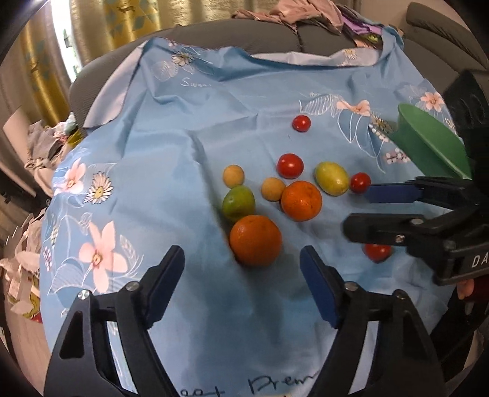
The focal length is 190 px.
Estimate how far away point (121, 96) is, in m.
0.369
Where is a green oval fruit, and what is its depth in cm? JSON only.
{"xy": [238, 203], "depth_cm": 17.6}
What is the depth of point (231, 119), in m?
0.261
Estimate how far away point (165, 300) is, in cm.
7.9
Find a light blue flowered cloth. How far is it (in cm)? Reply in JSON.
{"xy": [141, 188], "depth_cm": 22.1}
